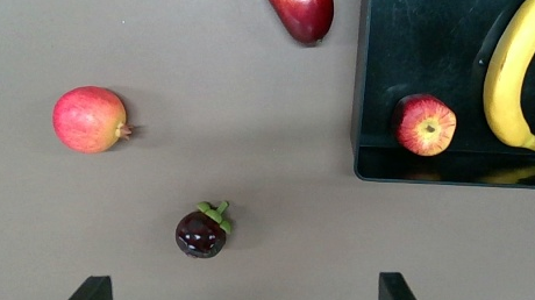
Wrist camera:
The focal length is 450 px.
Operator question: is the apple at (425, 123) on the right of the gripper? Yes.
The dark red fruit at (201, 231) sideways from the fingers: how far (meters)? left by 0.080
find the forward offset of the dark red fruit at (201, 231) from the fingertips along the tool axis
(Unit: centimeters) 36.3
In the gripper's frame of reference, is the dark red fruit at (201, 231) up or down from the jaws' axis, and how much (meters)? down by 0.110
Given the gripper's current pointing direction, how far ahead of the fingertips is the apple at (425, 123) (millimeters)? 330
